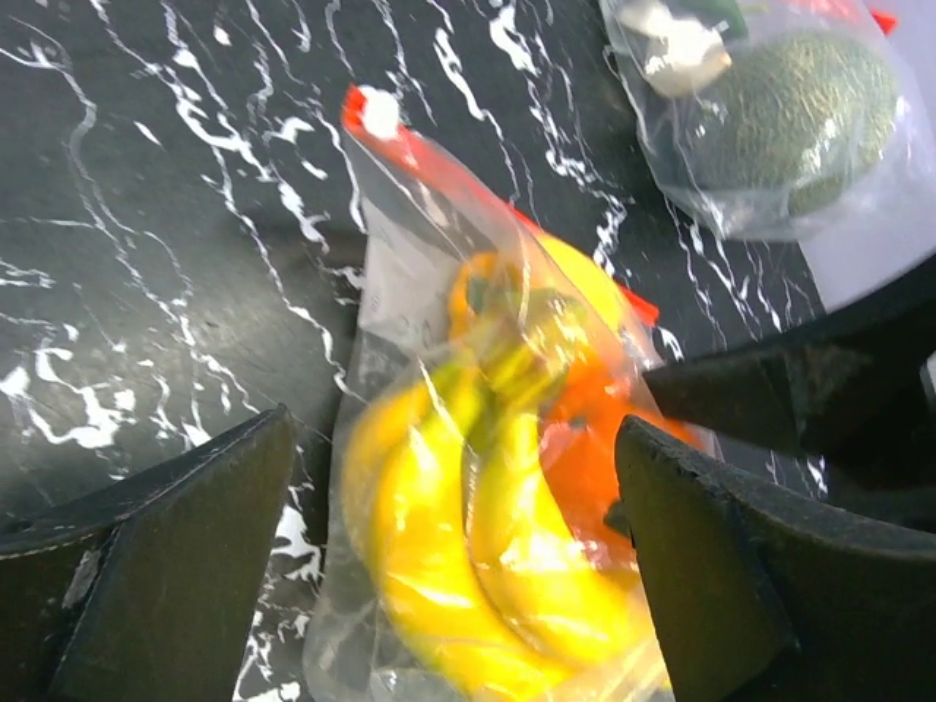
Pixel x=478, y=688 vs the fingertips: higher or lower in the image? Pixel x=478, y=688 is lower in the image.
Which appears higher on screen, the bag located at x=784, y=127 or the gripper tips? In the photo, the bag located at x=784, y=127 appears higher than the gripper tips.
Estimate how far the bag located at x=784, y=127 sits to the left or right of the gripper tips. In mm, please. To line the gripper up with the bag located at x=784, y=127, it needs to move 194 mm right.
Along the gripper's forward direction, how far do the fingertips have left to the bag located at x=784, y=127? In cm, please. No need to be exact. The forward distance from the fingertips along the approach axis to the bag located at x=784, y=127 is 24 cm.
